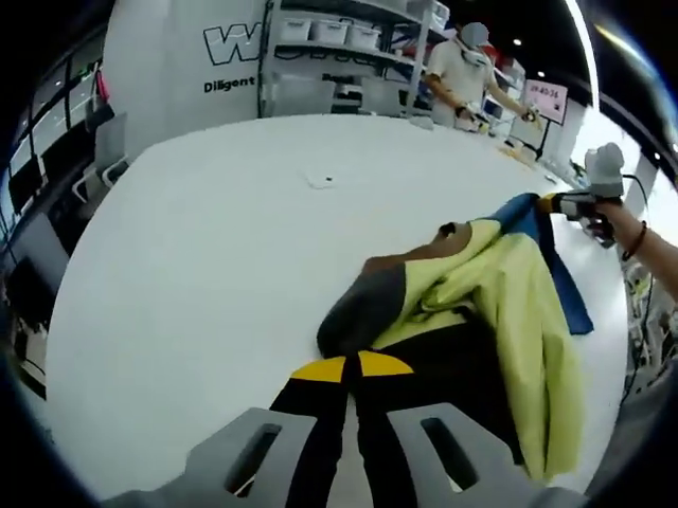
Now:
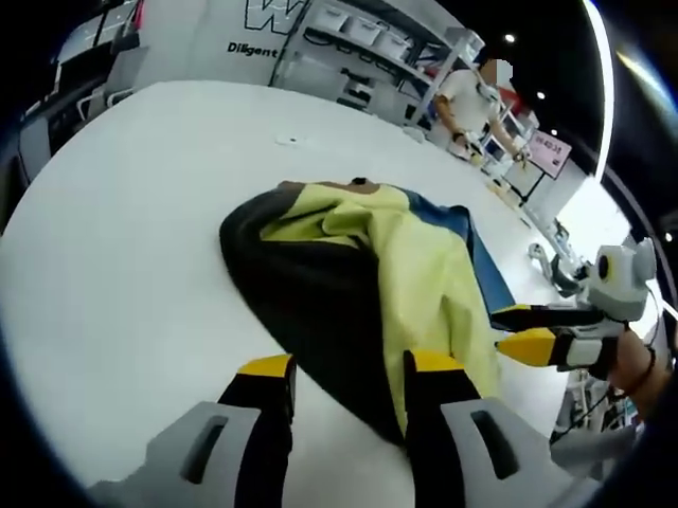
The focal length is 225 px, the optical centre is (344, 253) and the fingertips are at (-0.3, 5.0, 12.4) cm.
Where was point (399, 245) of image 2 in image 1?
[507, 300]
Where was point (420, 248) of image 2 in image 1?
[517, 288]
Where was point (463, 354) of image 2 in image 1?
[555, 385]
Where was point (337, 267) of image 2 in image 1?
[454, 353]
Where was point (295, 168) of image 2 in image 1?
[340, 210]
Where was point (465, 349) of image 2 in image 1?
[557, 380]
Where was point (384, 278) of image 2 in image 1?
[502, 347]
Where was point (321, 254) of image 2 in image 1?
[435, 345]
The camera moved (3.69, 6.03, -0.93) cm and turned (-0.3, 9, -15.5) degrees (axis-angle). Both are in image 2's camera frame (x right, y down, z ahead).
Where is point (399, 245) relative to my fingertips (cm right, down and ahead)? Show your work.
Match in image 1: (507, 300)
Lens distortion: too large to triangulate
Estimated depth ≈ 15.1 cm
Right of the camera = (x − centre x) × depth ÷ focal length = (399 − 344) × 15.1 ÷ 225 = 3.7 cm
Down from the camera = (y − centre y) × depth ÷ focal length = (245 − 253) × 15.1 ÷ 225 = -0.5 cm
From the fingertips = (right, down, depth) − fingertips = (3.7, -0.5, 15.1) − (-0.3, 5.0, 12.4) = (4.0, -5.5, 2.7) cm
Between the fingers? no
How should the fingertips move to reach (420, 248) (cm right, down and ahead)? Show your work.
Match in image 1: (517, 288)
Lens distortion: too large to triangulate
Estimated depth ≈ 17.0 cm
Right of the camera ≈ 5.9 cm
Down from the camera ≈ -0.5 cm
From the fingertips = (right, down, depth) − fingertips = (5.9, -0.5, 17.0) − (-0.3, 5.0, 12.4) = (6.2, -5.5, 4.6) cm
Between the fingers? no
